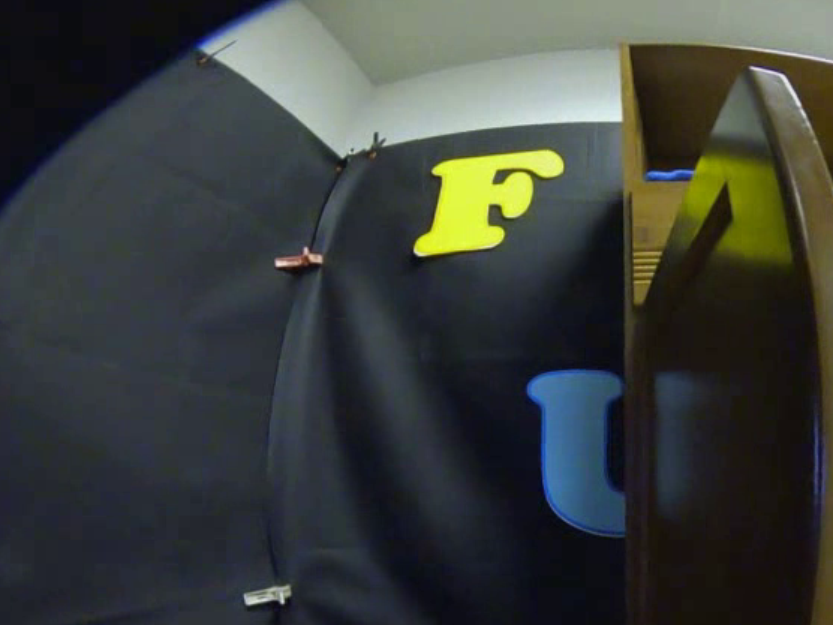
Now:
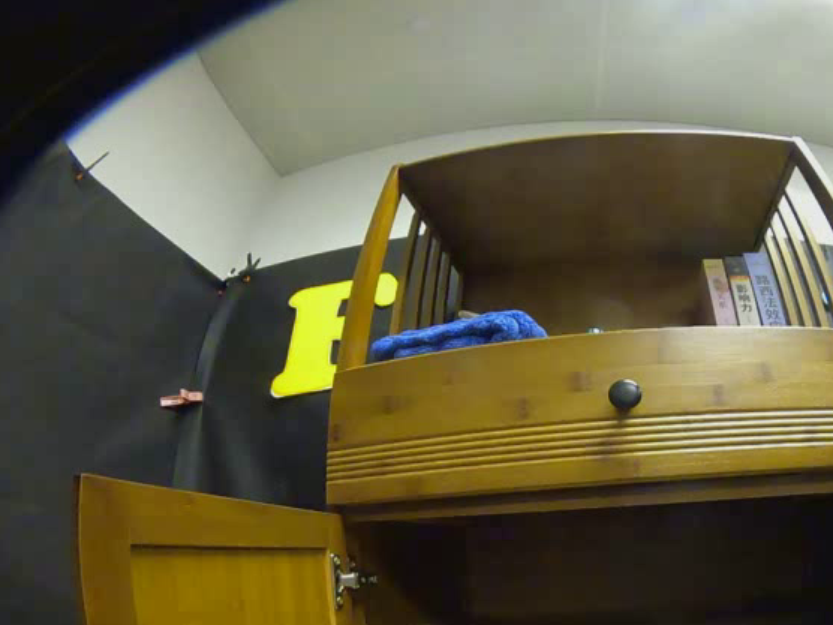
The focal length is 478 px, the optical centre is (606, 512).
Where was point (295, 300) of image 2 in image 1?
[440, 170]
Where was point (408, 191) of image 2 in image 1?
[633, 68]
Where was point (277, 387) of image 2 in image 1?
[422, 247]
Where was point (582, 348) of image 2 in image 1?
out of view
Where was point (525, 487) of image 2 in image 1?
out of view
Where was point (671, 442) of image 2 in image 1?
out of view
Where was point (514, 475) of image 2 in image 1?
out of view
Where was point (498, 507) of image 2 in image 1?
out of view
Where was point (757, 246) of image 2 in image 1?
out of view
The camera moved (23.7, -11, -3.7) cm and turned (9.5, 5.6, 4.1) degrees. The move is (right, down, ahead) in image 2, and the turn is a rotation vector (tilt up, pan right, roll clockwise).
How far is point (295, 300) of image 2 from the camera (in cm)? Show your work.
Match in image 1: (440, 170)
Lens distortion: too large to triangulate
Estimated depth: about 84.0 cm
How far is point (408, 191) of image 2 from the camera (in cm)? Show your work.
Match in image 1: (633, 68)
Lens distortion: too large to triangulate
Estimated depth: about 51.5 cm
